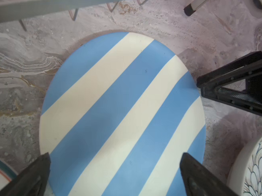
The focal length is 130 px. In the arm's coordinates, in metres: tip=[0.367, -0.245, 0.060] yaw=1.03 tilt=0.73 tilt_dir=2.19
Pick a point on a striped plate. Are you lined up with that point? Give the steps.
Striped plate: pixel (122, 115)
Going straight down, the gripper lands at: (97, 145)
Error right in the picture ≈ 0.029 m
Error up in the picture ≈ 0.028 m
Picture right, in the arm's axes = (cos(yaw), sin(yaw)) = (cos(1.03), sin(1.03)) = (0.515, 0.857)
Picture up, in the arm's axes = (-sin(yaw), cos(yaw)) = (-0.857, 0.515)
Move = error right · picture right + error up · picture up = 0.029 · (0.515, 0.857) + 0.028 · (-0.857, 0.515) = (-0.009, 0.039) m
New position = tip + move = (0.367, -0.245) + (-0.009, 0.039) = (0.358, -0.206) m
Length of the move = √((-0.009)² + 0.039²) = 0.040 m
Lined up (within 0.02 m)? 0.040 ≥ 0.02, so no
